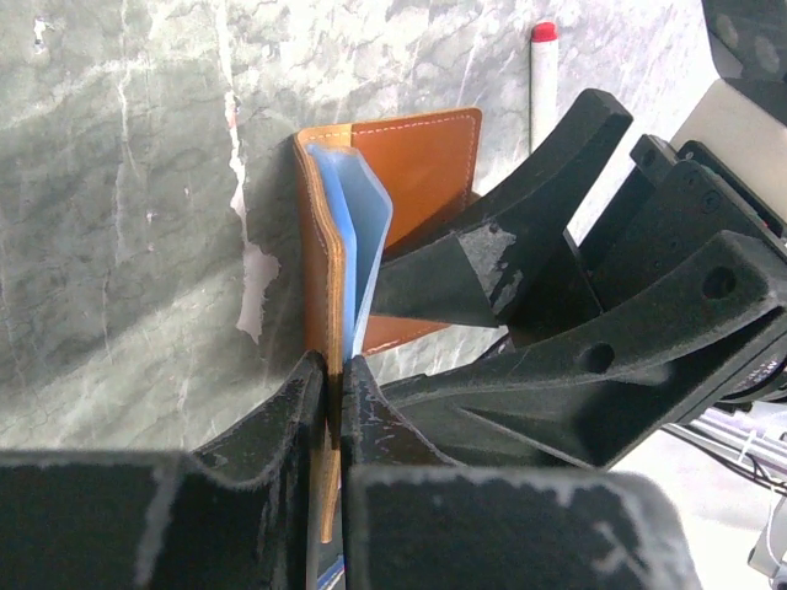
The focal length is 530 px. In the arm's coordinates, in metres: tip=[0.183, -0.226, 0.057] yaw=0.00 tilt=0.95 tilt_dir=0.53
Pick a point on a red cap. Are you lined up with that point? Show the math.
Red cap: pixel (544, 31)
Where the gripper would land if it went straight down: (222, 303)
Error right in the picture ≈ 0.204 m
Error up in the picture ≈ 0.085 m
Picture right, in the arm's axes = (cos(yaw), sin(yaw)) = (cos(0.00), sin(0.00)) = (1.000, 0.000)
Picture up, in the arm's axes = (-sin(yaw), cos(yaw)) = (0.000, 1.000)
Move = error right × picture right + error up × picture up = 0.204 × (1.000, 0.000) + 0.085 × (0.000, 1.000) = (0.204, 0.085) m
New position = tip + move = (0.183, -0.226) + (0.204, 0.085) = (0.387, -0.141) m
Distance to move = √(0.204² + 0.085²) = 0.221 m
Lined up (within 0.02 m)? 0.221 ≥ 0.02, so no
